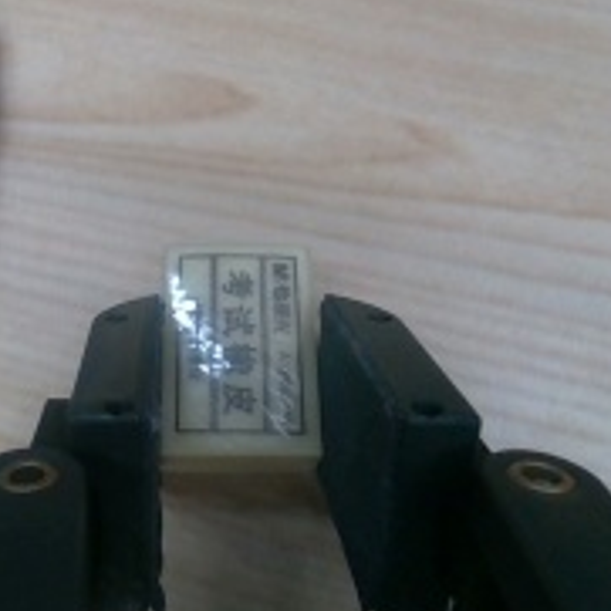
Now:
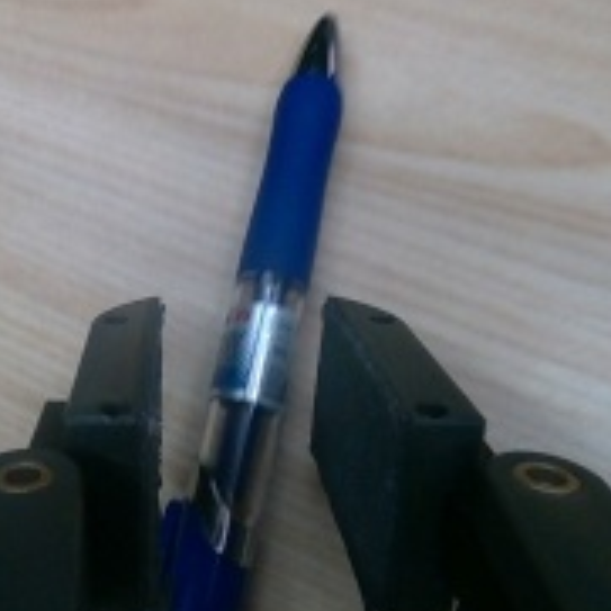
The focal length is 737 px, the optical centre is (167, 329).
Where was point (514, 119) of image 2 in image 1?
[159, 81]
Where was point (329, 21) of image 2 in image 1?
out of view
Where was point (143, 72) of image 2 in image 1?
out of view
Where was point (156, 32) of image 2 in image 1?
out of view
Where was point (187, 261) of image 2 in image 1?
out of view
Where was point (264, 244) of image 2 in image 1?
out of view
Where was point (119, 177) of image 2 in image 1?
out of view
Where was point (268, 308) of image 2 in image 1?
out of view
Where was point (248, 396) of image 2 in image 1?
out of view
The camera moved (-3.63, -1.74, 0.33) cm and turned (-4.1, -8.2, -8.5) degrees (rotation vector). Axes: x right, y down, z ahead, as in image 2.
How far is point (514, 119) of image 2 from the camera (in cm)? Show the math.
In image 1: (159, 81)
Lens distortion: small
With the camera's turn undone = (159, 81) rotated by (4.1, 8.2, 8.5) degrees = (308, 27)
Disparity in x = 308 - 514 = -206 px
Pixels from centre = 308 - 167 = 141 px
Depth = (focal length * move right - pixels from centre * move ahead) / disparity = (737 * (-3.63) - 141 * 0.33) / (-206) = (-2675.31 - 46.53) / (-206) = -2721.84 / (-206) = 13.2 cm
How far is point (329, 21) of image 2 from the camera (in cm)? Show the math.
In image 1: out of view, so can't triangulate
Estimated depth ≈ 13.3 cm
